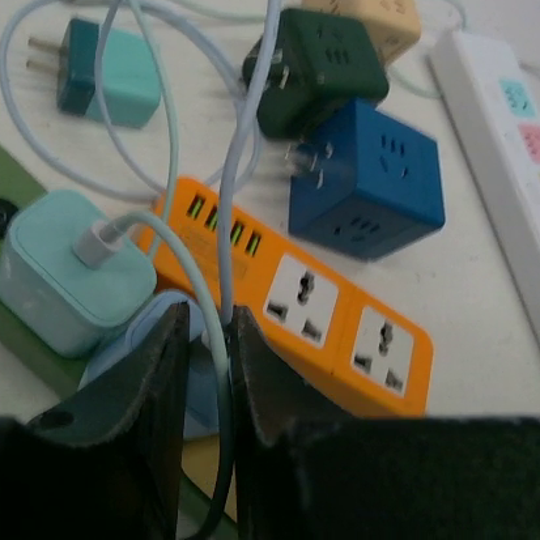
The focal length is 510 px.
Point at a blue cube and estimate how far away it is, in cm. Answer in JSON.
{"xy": [369, 196], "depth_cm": 24.2}
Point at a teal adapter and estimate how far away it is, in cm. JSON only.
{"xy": [76, 305], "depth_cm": 14.5}
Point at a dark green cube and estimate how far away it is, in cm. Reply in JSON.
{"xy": [326, 63], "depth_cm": 26.5}
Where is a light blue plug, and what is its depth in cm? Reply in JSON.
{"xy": [200, 403], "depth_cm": 14.5}
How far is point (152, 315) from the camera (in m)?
0.156
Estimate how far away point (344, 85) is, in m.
0.267
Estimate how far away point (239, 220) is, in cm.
23.3
